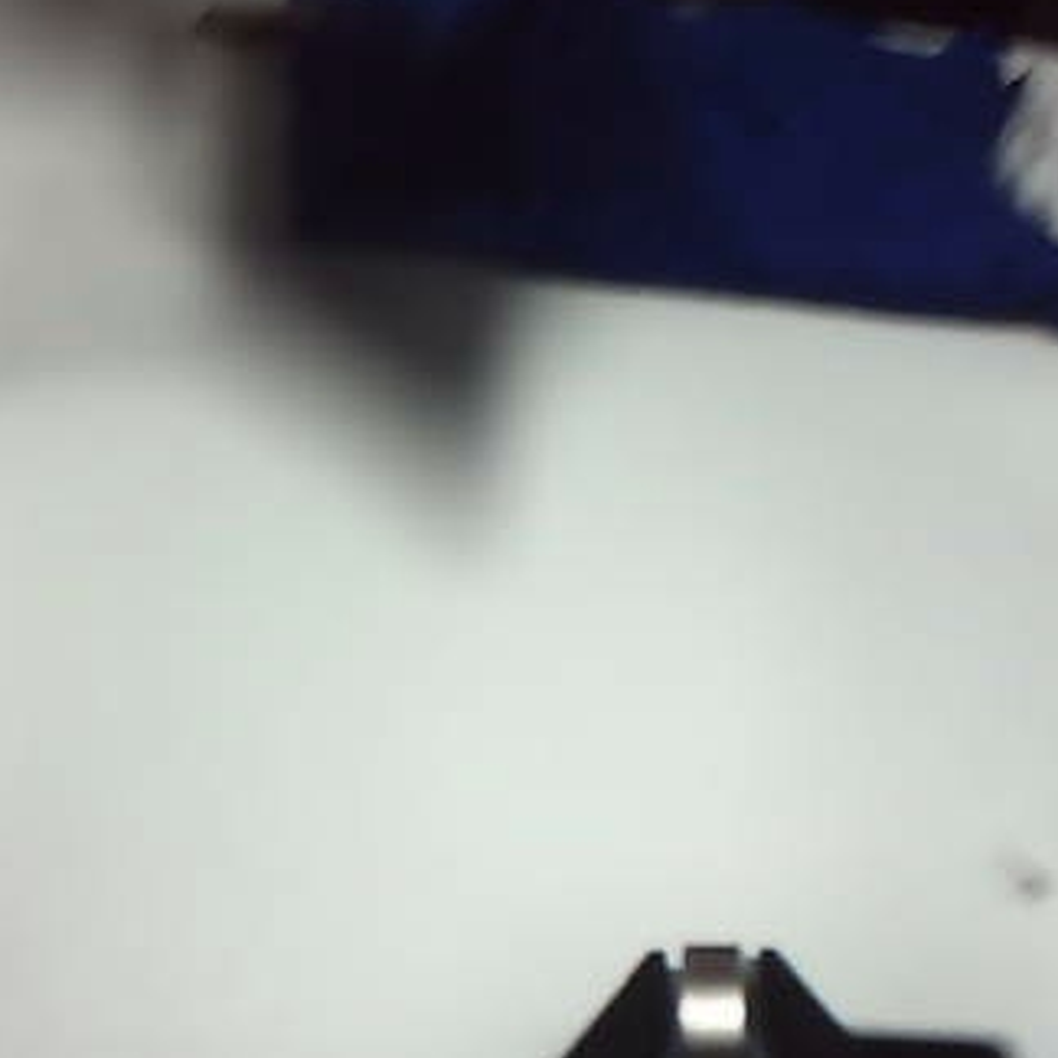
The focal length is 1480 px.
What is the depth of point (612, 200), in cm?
36.5
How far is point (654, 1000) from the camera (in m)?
0.09
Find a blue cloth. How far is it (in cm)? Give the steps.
Location: (540, 115)
Opposite edges: (295, 80), (994, 180)
Size in pixels = sqrt((994 - 295)**2 + (180 - 80)**2) = 706 px
Physical size ~ 19.9 cm
Depth = focal length * physical size / size in pixels = 1480 * 19.9 / 706 = 41.7 cm
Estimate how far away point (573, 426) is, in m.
0.30
